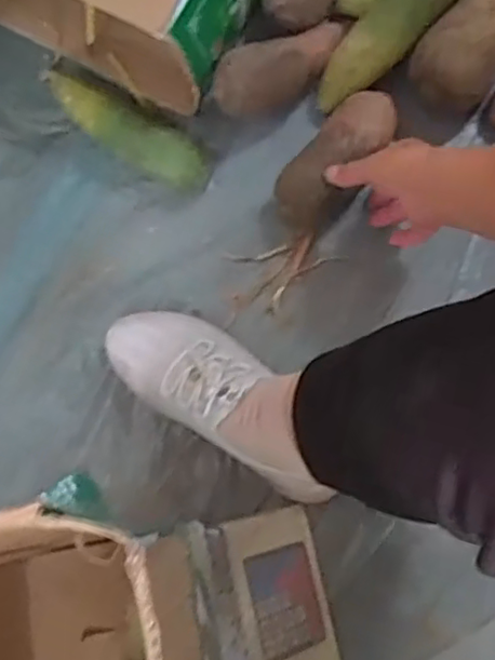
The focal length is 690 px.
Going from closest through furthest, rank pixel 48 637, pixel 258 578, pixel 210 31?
pixel 48 637 → pixel 258 578 → pixel 210 31

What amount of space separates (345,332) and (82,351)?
24.6cm

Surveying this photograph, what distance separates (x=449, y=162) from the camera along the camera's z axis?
47.6cm

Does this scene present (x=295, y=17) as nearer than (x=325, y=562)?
No

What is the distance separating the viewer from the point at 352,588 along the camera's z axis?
592mm

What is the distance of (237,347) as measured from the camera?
24.45 inches

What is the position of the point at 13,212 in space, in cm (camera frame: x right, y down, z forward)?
(-23.0, -11.6, 67.0)

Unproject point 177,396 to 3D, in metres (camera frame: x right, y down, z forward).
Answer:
(-0.057, 0.054, 0.564)

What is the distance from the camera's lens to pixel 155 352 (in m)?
0.596

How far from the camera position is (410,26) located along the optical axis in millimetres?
637

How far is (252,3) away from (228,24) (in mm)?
34

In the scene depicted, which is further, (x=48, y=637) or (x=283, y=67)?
(x=283, y=67)

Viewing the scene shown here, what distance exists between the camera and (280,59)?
2.098 feet

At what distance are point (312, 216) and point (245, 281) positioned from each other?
87mm

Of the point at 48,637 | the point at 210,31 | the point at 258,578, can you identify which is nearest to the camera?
the point at 48,637

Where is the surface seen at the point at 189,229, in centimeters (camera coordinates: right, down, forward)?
(-5.6, -9.7, 66.6)

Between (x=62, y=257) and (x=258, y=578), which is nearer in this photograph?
(x=258, y=578)

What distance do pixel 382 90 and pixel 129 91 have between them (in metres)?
0.259

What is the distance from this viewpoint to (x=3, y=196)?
2.206 ft

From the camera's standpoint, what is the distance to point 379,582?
0.597 m

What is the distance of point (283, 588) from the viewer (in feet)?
1.819

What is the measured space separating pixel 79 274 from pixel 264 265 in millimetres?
178

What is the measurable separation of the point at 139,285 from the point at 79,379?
0.105 m
